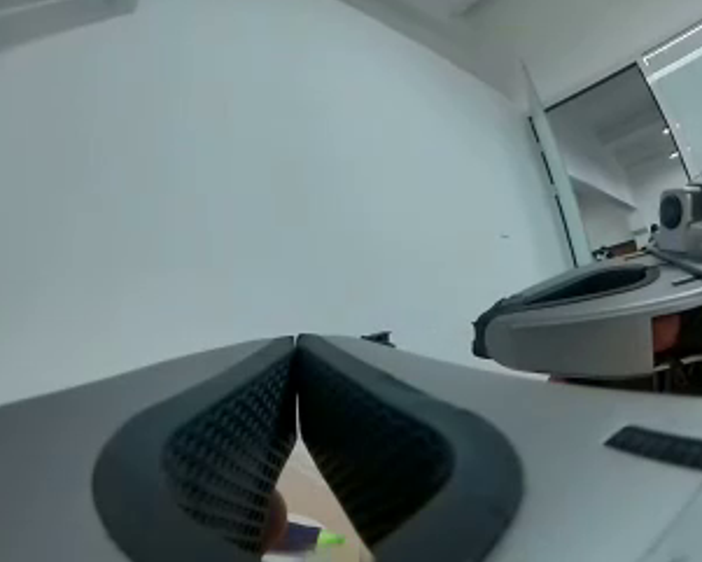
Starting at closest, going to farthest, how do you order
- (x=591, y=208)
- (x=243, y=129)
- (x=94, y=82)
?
(x=94, y=82) → (x=243, y=129) → (x=591, y=208)

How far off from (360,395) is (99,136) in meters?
0.88

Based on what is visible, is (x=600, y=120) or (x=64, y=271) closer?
(x=64, y=271)

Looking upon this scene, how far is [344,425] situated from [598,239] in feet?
8.82

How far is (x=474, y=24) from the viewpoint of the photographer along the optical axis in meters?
2.17

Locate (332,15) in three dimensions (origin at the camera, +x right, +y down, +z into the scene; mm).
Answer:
(-57, -1112, 1198)

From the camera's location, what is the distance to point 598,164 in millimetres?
2269

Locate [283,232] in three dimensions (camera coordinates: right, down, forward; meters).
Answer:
(-0.183, -0.128, 0.947)

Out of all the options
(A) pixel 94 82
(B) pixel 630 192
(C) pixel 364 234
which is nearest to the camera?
(A) pixel 94 82

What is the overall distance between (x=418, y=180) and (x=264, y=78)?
2.355 ft

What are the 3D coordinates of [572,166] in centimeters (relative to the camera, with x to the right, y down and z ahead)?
(142.8, -62.9, 200.1)

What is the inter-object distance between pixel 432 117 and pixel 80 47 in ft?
4.72

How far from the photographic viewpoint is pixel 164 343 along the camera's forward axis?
733 millimetres

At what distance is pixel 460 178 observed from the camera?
1554mm

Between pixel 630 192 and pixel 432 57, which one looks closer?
pixel 432 57

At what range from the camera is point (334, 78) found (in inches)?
45.25

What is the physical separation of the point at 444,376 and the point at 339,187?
3.468ft

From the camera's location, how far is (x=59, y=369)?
59.4 cm

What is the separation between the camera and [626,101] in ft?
6.75

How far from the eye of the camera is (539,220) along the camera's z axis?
2.03 m

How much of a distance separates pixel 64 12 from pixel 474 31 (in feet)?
8.88

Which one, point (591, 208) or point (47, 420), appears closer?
point (47, 420)

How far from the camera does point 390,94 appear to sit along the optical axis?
4.397 ft
